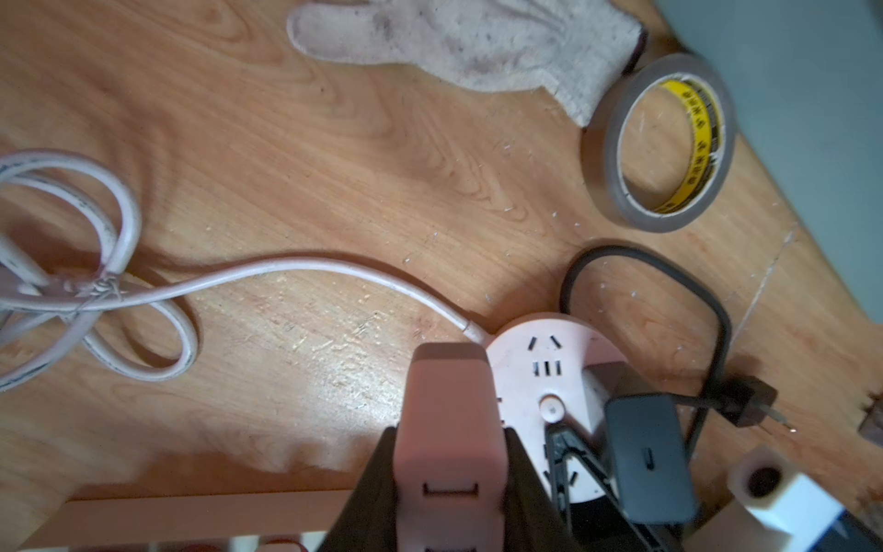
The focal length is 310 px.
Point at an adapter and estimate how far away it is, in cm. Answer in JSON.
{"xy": [650, 458], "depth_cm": 13.1}
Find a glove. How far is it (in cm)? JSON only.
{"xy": [469, 43], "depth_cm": 17.5}
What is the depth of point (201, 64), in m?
0.16
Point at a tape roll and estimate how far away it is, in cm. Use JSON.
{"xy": [611, 163], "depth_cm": 18.5}
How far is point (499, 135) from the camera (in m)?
0.20
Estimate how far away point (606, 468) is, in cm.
15.0
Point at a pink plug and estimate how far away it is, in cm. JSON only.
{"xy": [449, 429], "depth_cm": 7.1}
